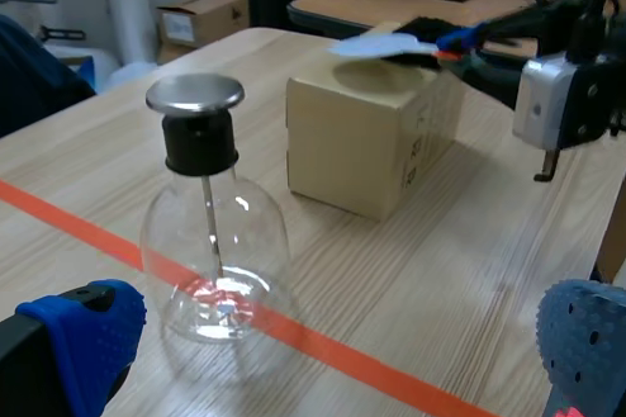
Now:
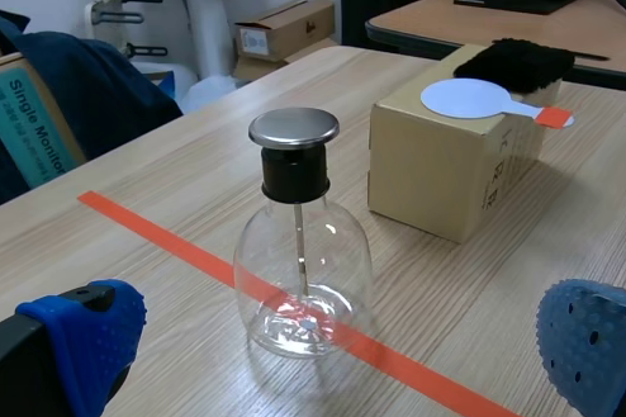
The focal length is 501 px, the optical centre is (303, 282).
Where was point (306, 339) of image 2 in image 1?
[223, 323]
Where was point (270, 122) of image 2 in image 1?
[170, 88]
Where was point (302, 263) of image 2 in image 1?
[214, 242]
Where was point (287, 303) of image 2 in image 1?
[203, 287]
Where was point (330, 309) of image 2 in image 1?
[247, 292]
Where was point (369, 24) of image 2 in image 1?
[290, 7]
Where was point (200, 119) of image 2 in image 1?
[113, 100]
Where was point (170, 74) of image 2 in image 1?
[89, 59]
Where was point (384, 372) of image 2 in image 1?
[305, 353]
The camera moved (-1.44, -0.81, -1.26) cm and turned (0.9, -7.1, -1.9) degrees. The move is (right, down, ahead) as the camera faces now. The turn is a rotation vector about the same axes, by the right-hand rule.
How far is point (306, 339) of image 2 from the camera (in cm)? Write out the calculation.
Match in image 1: (223, 323)
Lens distortion: small
Without the rotation = (223, 323) rotated by (-0.9, 7.1, 1.9) degrees = (284, 329)
Shift in x = 284 - 306 = -22 px
Pixels from centre = 284 - 303 = -19 px
Depth = (focal length * move right - pixels from centre * move ahead) / shift = (501 * (-1.44) - (-19) * (-1.26)) / (-22) = (-721.44 - 23.94) / (-22) = -745.38 / (-22) = 33.9 cm
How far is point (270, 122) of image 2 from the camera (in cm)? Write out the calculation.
Match in image 1: (170, 88)
Lens distortion: small
Without the rotation = (170, 88) rotated by (-0.9, 7.1, 1.9) degrees = (241, 98)
Shift in x = 241 - 270 = -29 px
Pixels from centre = 241 - 303 = -62 px
Depth = (focal length * move right - pixels from centre * move ahead) / shift = (501 * (-1.44) - (-62) * (-1.26)) / (-29) = (-721.44 - 78.12) / (-29) = -799.56 / (-29) = 27.6 cm
